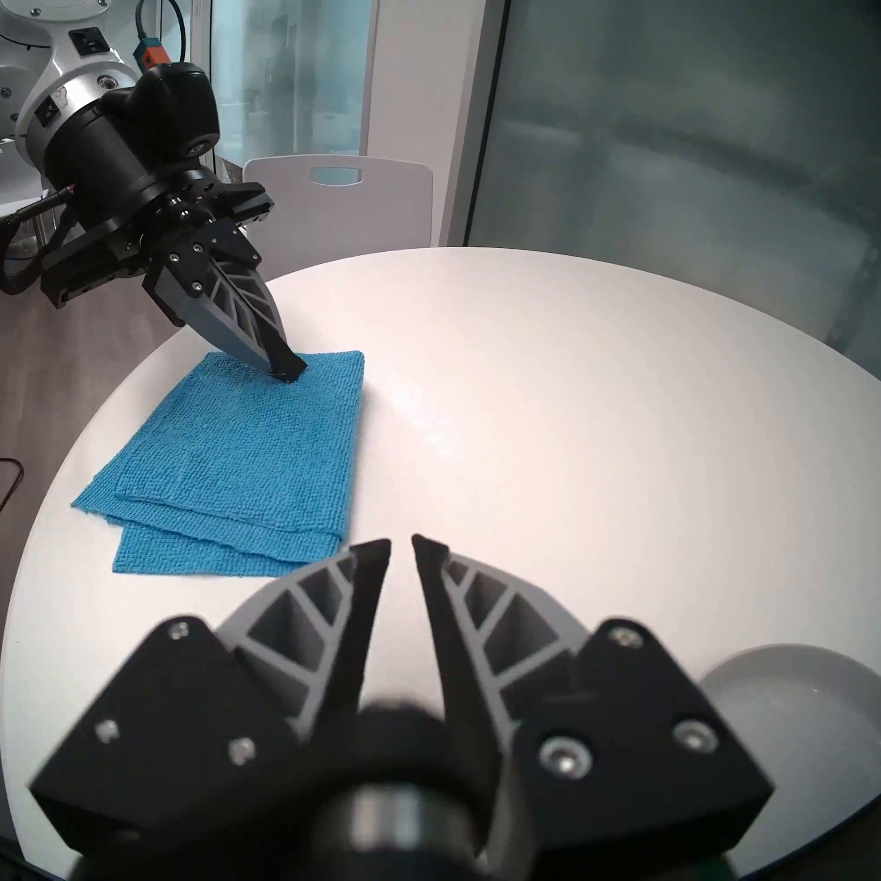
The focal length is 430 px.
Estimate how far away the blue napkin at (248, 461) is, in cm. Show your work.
Physical span ≈ 12.6 cm
Edges: (112, 459), (352, 464)
Apparent span = √((352 − 112)² + (464 − 459)²) = 240 px
Distance = focal length × physical span ÷ apparent span = 430 × 12.6 ÷ 240 = 22.6 cm
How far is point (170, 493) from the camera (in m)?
0.20
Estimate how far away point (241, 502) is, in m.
0.20
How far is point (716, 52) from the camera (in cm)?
56.9
